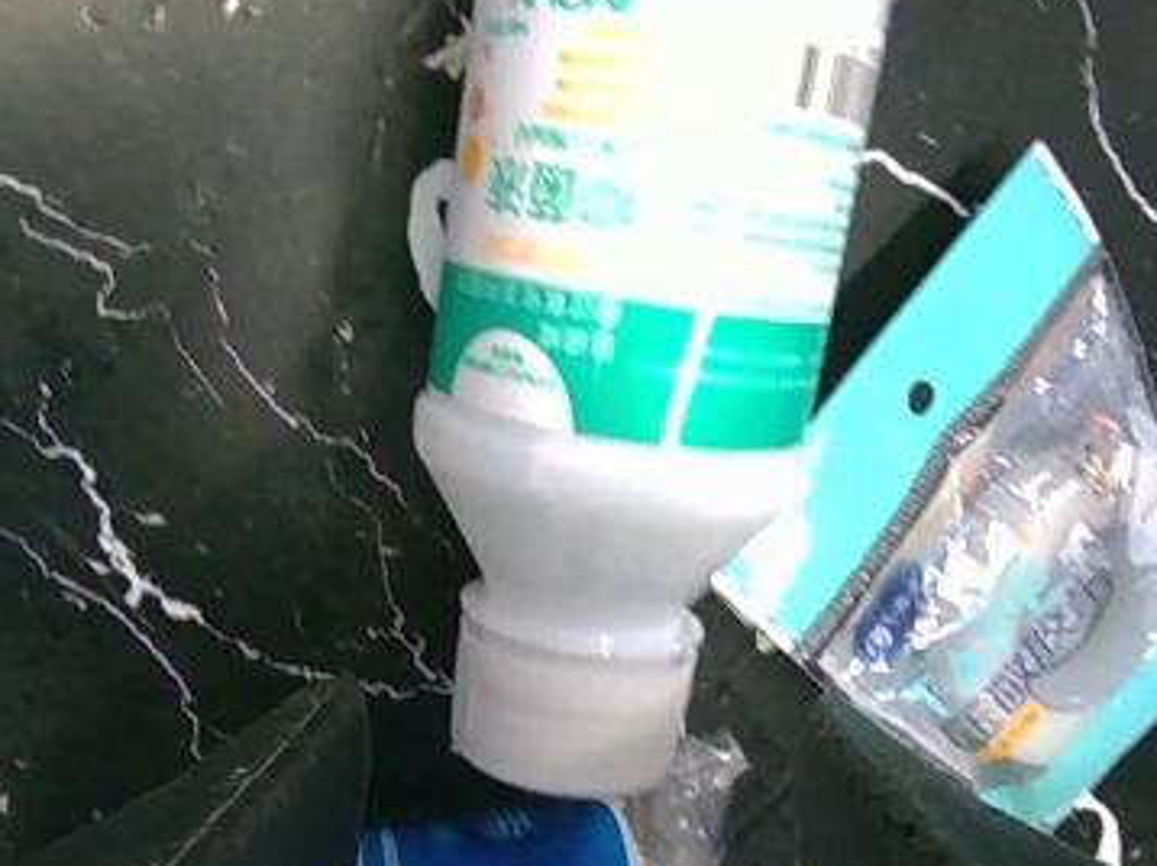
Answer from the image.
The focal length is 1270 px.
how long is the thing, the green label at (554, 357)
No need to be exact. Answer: 4cm
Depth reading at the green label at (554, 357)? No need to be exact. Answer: 13cm
